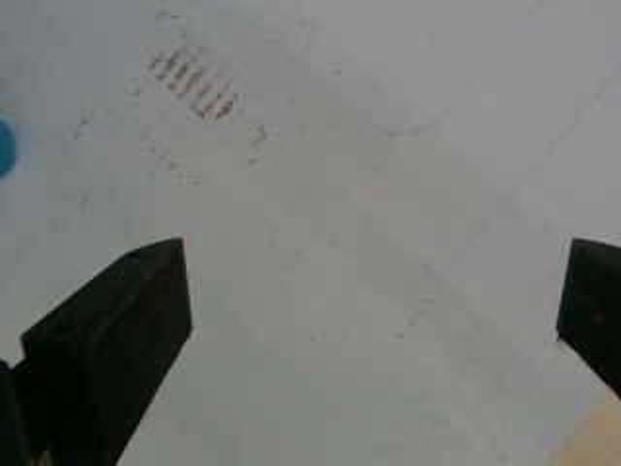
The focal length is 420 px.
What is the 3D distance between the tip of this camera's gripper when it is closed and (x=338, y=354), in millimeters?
197

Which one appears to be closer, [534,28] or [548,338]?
[548,338]

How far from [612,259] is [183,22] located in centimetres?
35.2

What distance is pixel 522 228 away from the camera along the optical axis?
0.964 ft

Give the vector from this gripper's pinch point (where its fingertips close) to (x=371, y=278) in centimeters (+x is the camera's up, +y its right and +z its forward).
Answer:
(-2.6, 2.9, 18.7)

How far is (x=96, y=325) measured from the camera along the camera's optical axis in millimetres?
64

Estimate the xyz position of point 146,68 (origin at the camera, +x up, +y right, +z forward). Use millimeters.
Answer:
(129, -128, 337)

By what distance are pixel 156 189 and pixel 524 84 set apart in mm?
288

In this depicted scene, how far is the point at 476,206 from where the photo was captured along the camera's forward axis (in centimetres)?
29.9

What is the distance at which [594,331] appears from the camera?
0.273 feet

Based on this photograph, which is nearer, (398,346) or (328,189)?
(398,346)

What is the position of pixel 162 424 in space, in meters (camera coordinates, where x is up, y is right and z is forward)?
(-0.133, -0.102, 0.297)

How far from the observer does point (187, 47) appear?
337 mm

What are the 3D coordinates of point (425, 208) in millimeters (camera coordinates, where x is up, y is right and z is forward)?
(18, 84, 302)

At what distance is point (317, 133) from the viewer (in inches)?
12.48

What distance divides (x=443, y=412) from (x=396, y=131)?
20.2 centimetres

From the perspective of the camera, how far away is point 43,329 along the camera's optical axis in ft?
0.210

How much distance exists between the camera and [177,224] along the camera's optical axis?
0.317 metres

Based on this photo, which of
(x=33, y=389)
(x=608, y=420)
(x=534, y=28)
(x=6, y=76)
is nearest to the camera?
(x=33, y=389)

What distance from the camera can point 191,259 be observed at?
0.312 m

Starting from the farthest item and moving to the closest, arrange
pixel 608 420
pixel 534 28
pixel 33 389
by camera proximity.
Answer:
pixel 534 28, pixel 608 420, pixel 33 389

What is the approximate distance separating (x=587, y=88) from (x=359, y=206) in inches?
7.63

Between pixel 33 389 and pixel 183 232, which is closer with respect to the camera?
pixel 33 389

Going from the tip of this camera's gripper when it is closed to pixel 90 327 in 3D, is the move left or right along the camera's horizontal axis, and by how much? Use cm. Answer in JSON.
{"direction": "left", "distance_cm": 4.7}

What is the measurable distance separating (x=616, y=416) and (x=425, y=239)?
17.3 cm

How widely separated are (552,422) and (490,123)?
21.4cm

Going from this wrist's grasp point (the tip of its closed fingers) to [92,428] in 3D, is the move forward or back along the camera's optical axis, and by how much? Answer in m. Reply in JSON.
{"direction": "back", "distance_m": 0.048}
